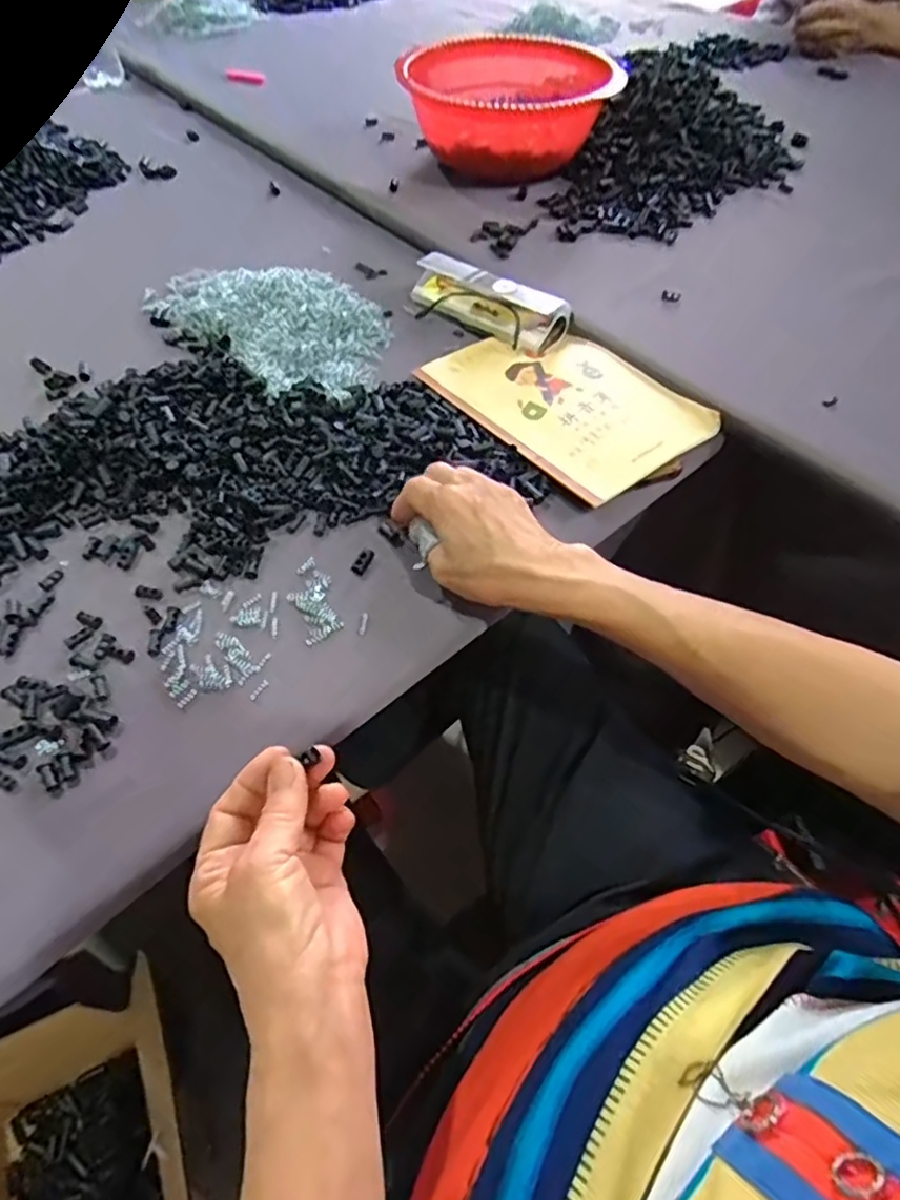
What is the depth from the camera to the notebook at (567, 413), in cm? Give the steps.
Opposite edges: (415, 372), (720, 426)
True size across the line of sight ≈ 25.0 cm
Size in pixels = √((720 − 415)² + (426 − 372)²) = 310 px
Focal length ≈ 640 px
Distance from the camera = focal length × true size ÷ size in pixels = 640 × 25.0 ÷ 310 = 51.6 cm
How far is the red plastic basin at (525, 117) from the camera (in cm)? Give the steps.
Opposite edges: (396, 77), (627, 77)
True size across the line of sight ≈ 26.2 cm
Size in pixels = 627 − 396 = 231 px
Distance from the camera = focal length × true size ÷ size in pixels = 640 × 26.2 ÷ 231 = 72.6 cm
